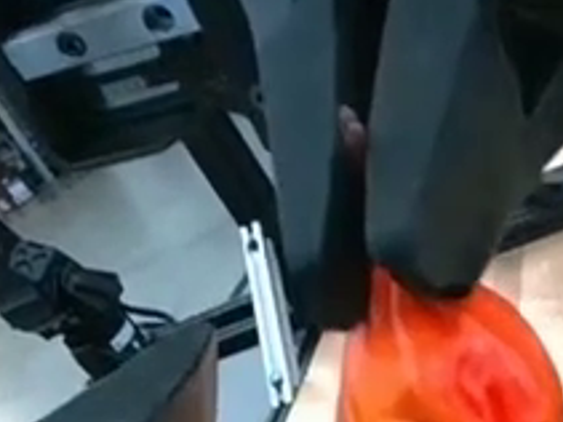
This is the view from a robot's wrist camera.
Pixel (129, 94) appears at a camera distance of 19.0 centimeters.
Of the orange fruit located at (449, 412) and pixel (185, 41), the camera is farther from pixel (185, 41).
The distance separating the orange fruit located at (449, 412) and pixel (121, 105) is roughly 12.7 centimeters.
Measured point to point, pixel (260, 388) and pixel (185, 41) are 56.5 centimeters apart.
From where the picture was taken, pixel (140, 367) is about 9.0 centimeters away.
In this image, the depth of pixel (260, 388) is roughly 70.6 centimeters.
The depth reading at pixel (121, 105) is 19.1 centimeters.
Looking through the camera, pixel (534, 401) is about 8.5 centimeters away.
